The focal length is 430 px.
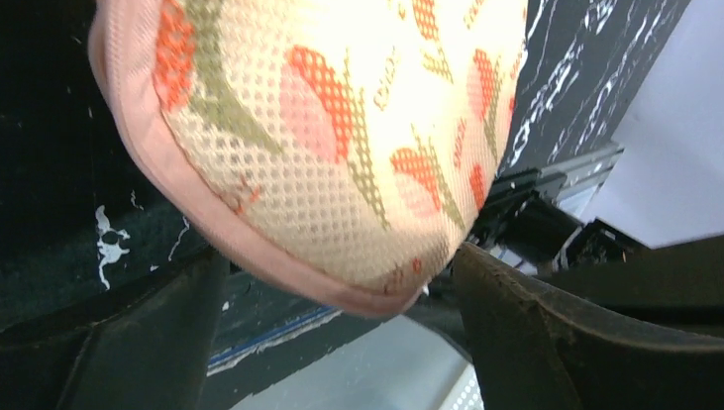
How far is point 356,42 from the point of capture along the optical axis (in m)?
0.11

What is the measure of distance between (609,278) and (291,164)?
12.6 centimetres

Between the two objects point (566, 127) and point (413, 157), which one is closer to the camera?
point (413, 157)

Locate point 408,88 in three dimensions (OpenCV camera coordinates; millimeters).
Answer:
(15, -37, 136)

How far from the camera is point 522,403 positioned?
97 millimetres

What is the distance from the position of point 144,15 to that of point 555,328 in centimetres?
9.6

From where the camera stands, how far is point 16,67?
0.356 ft

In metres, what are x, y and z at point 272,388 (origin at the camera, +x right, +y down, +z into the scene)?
(-0.063, 0.130, 0.302)

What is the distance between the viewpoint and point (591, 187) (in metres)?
0.63

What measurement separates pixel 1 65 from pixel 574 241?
40.8 cm

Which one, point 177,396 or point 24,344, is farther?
point 177,396

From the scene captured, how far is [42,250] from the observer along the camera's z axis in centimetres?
13.9

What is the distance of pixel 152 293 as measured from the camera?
9.4 centimetres

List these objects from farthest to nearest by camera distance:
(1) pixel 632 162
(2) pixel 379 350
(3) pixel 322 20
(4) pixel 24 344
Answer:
1. (1) pixel 632 162
2. (2) pixel 379 350
3. (3) pixel 322 20
4. (4) pixel 24 344

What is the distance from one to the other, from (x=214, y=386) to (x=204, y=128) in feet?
0.70

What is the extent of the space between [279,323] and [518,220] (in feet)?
0.86

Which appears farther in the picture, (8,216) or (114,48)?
(8,216)

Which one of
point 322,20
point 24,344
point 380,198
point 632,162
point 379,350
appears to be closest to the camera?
point 24,344

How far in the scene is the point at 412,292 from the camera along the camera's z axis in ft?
0.48

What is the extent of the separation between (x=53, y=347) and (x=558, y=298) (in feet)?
0.32

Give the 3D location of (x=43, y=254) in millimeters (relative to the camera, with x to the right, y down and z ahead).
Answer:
(-108, 17, 140)

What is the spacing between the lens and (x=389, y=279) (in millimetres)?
134

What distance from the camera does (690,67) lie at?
21.15 inches
